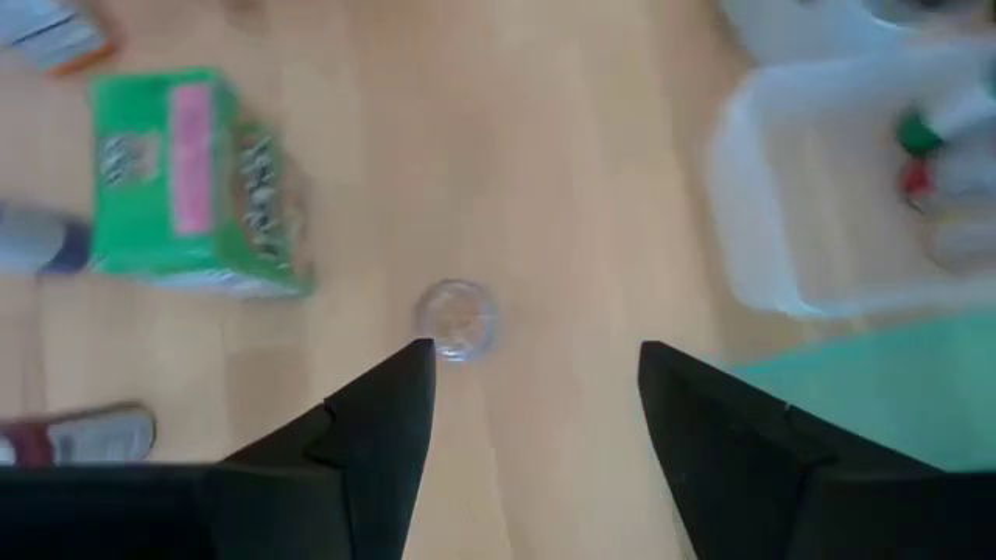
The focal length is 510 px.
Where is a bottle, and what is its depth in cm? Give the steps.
Position in the image: (42, 235)
Opposite edges: (45, 210), (45, 273)
Apparent size = 273 − 210 = 63 px
Actual size ≈ 3.3 cm
Depth = focal length × actual size / apparent size = 510 × 3.3 / 63 = 26.7 cm
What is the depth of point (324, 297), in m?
0.289
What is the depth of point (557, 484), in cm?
28.2
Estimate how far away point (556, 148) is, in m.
0.309
